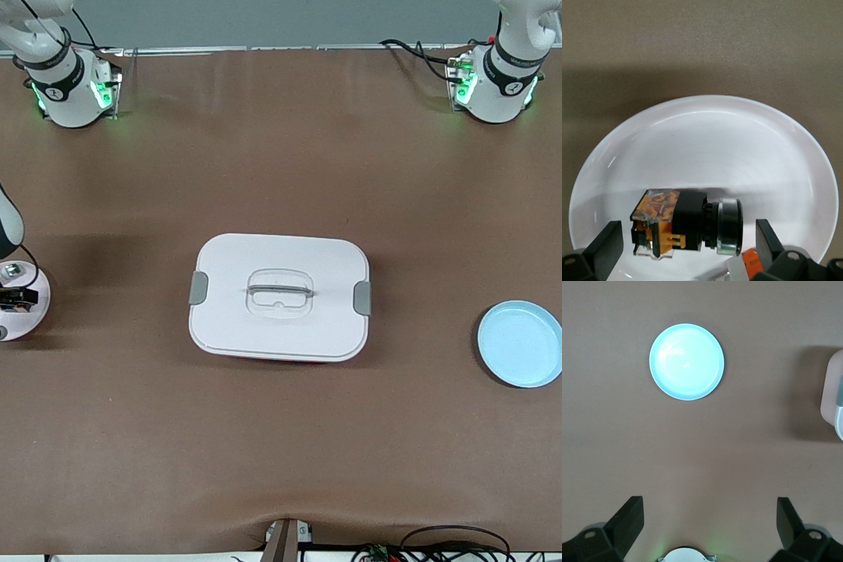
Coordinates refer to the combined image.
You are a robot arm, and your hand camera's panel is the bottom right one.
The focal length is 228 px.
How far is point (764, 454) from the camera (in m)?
0.65
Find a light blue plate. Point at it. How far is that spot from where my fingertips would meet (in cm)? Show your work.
Where the fingertips would meet: pixel (710, 509), depth: about 16.4 cm
Light blue plate: pixel (686, 362), depth: about 57.5 cm
Forward = object depth - fingertip depth = 57.5 - 16.4 = 41.1 cm
Right of the fingertips: about -8.6 cm
Down from the fingertips: about -21.9 cm
Straight-line distance = sqrt(forward^2 + right^2 + down^2) = sqrt(41.1^2 + (-8.6)^2 + (-21.9)^2) = 47.4 cm
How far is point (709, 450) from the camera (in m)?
0.64
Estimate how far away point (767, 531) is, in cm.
71.2
